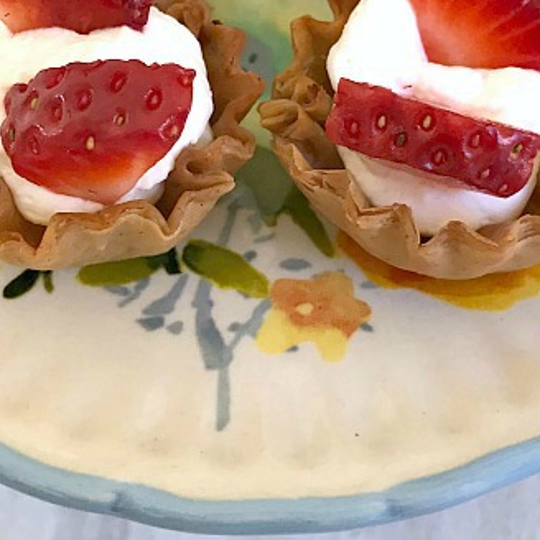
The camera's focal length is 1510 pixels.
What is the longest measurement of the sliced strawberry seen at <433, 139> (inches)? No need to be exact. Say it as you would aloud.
One inch

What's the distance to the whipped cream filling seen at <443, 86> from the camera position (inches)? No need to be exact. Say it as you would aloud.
Eight inches

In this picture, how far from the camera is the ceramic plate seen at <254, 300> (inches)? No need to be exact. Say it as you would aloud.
Eight inches

